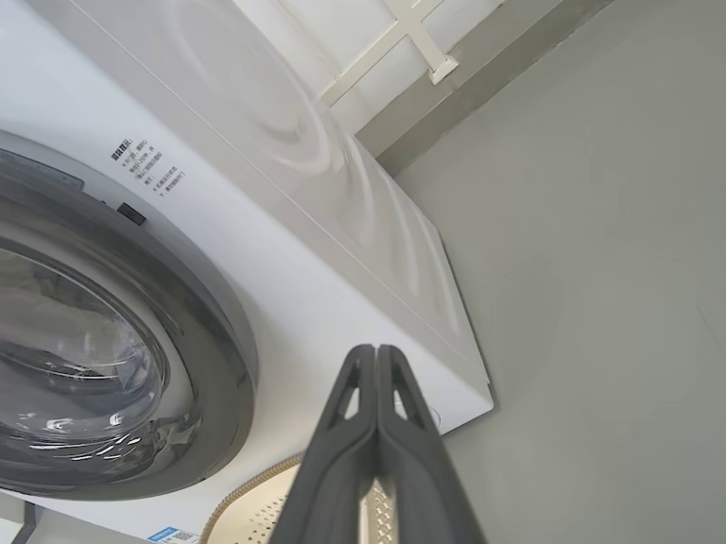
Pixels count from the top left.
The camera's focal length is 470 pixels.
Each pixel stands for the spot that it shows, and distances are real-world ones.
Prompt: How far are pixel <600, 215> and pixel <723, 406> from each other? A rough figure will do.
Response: I'd say 30 centimetres.

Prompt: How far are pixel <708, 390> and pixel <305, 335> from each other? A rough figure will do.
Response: I'd say 37 centimetres.

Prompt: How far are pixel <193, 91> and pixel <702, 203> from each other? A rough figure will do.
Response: I'd say 55 centimetres.

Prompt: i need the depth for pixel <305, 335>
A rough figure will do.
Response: I'd say 44 centimetres.

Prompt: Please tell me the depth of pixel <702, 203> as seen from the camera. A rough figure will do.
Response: It's about 52 centimetres away.

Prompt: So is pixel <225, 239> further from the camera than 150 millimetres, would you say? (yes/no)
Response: Yes.

